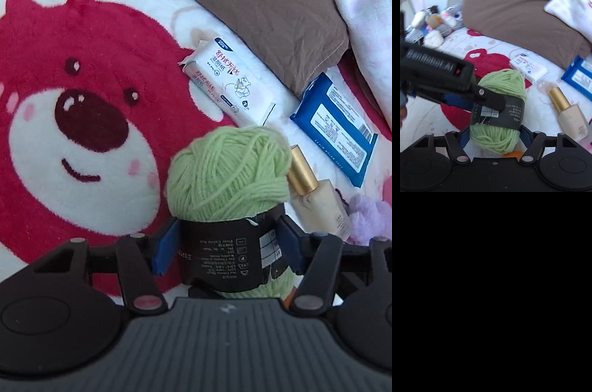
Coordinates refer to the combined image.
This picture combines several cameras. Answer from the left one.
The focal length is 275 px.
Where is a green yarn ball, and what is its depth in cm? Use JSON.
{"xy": [227, 174], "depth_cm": 14.1}
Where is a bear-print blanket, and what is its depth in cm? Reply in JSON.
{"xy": [40, 153], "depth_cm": 14.2}
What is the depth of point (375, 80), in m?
0.309
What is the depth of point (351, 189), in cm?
30.9
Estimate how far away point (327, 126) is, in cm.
28.5
